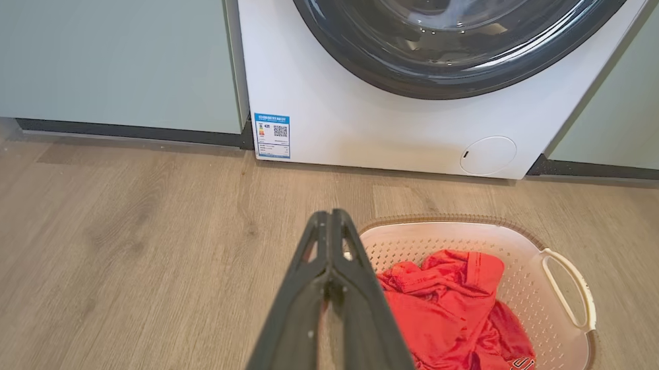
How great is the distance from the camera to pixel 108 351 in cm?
45.7

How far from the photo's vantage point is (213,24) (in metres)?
0.50

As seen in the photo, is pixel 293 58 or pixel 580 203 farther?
pixel 580 203

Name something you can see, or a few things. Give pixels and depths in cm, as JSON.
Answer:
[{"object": "basket", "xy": [526, 288], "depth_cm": 46.1}]

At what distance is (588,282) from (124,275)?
2.711ft

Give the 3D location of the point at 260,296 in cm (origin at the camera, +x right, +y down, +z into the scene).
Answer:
(-11.1, 17.9, 52.4)

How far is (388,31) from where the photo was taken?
18.67 inches

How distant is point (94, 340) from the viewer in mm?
467

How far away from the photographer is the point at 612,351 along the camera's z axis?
0.50 metres

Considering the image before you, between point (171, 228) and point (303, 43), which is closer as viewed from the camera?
point (303, 43)

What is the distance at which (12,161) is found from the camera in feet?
2.28

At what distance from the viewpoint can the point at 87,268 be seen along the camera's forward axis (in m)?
0.54

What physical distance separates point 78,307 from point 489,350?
0.61 meters

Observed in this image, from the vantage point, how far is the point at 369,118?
0.60 metres

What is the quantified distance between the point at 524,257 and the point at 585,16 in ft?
1.15

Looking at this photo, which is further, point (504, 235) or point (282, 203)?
point (282, 203)

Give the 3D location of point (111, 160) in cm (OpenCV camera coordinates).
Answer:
(-47.7, -5.3, 71.2)

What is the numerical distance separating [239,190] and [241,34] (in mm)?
304
